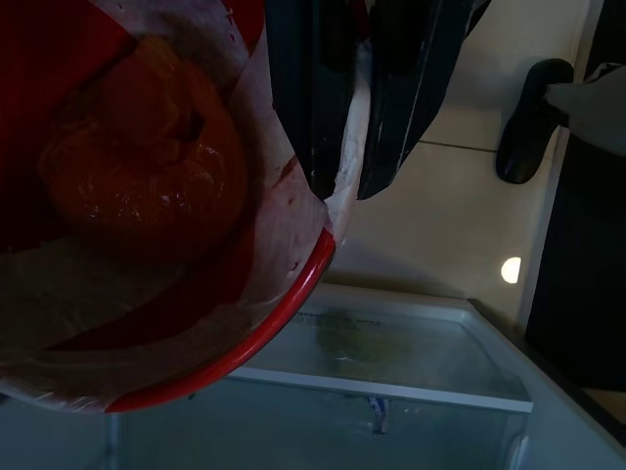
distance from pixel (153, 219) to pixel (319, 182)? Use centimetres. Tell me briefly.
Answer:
About 13.3cm apart.
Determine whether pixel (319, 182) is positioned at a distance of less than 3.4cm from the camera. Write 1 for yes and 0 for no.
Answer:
0
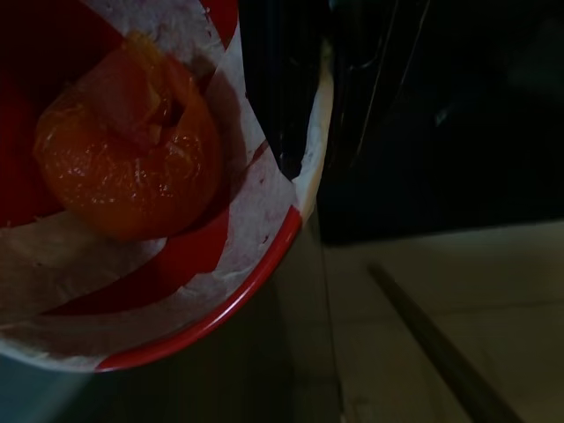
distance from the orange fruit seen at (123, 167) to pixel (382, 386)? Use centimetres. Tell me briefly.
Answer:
About 87.2cm apart.
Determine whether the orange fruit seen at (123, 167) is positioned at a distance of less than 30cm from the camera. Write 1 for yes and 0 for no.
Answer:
1
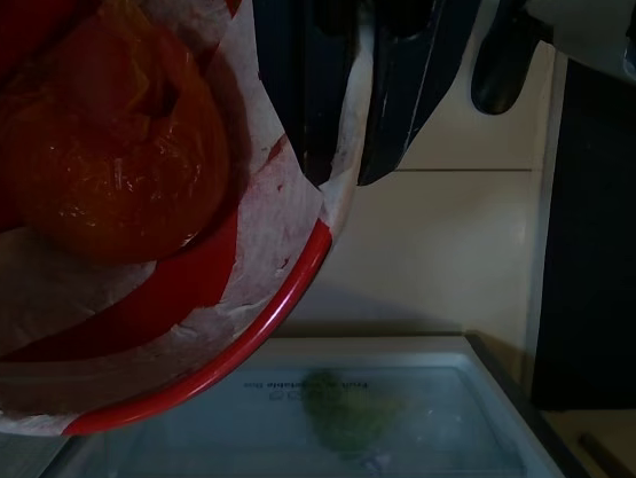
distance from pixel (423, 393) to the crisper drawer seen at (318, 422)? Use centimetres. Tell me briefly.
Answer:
About 15.1cm apart.
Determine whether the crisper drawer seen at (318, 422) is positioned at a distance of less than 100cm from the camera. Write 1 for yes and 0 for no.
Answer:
1
